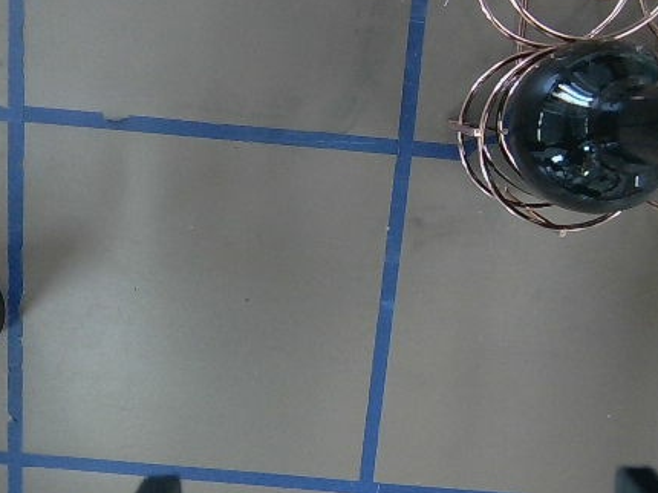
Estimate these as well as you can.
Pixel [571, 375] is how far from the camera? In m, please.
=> Pixel [571, 375] is at a depth of 0.477 m.
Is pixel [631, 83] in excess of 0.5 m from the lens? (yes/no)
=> No
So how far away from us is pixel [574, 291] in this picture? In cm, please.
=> The distance from the camera to pixel [574, 291] is 46.3 cm.
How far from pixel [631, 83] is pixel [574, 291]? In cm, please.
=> The actual distance between pixel [574, 291] and pixel [631, 83] is close to 23.7 cm.
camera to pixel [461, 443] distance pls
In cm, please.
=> Along the camera's viewing axis, pixel [461, 443] is 49.2 cm out.
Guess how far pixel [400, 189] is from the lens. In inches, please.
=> The z-distance from the camera to pixel [400, 189] is 17.7 in.
